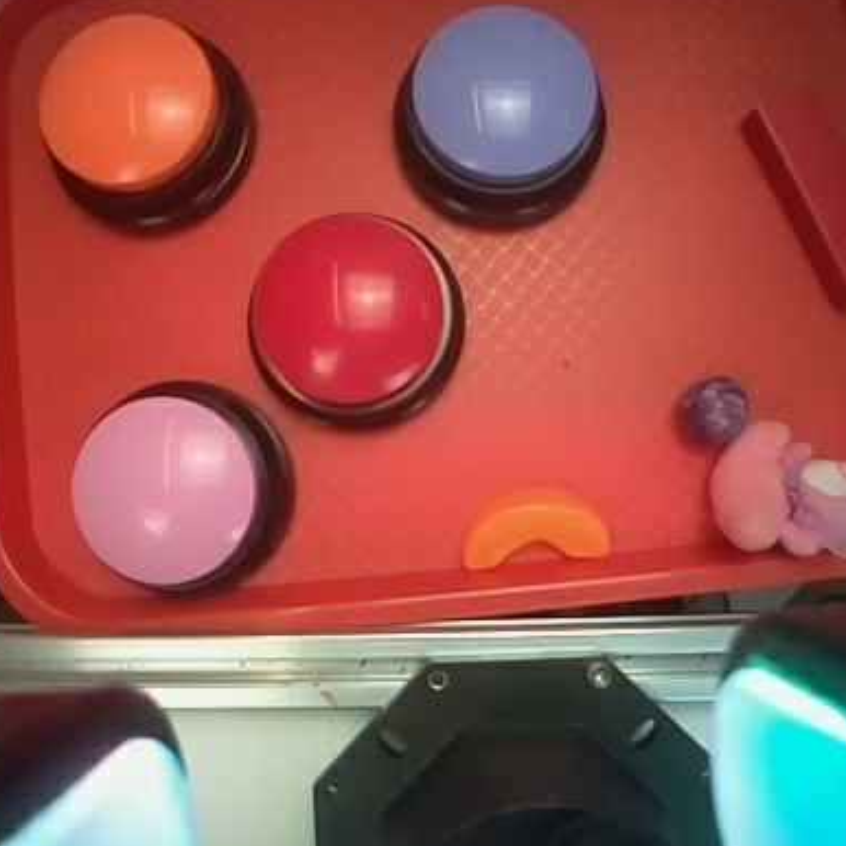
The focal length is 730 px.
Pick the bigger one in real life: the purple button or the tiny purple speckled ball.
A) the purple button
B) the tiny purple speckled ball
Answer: A) the purple button
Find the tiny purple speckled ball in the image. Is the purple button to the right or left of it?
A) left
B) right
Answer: A) left
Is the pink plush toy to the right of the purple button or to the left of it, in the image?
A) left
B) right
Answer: B) right
